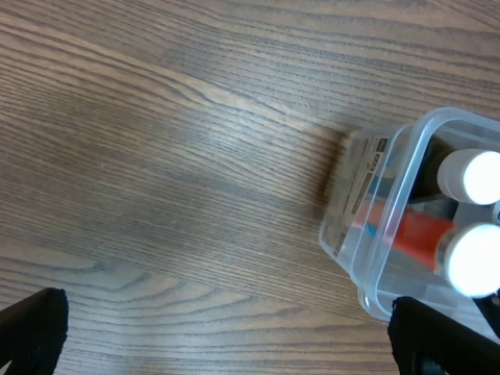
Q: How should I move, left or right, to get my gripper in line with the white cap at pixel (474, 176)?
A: right
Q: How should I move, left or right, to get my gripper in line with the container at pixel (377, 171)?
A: right
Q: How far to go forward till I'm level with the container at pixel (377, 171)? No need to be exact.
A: 5 inches
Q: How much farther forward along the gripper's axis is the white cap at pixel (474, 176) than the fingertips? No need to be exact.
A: 4 inches
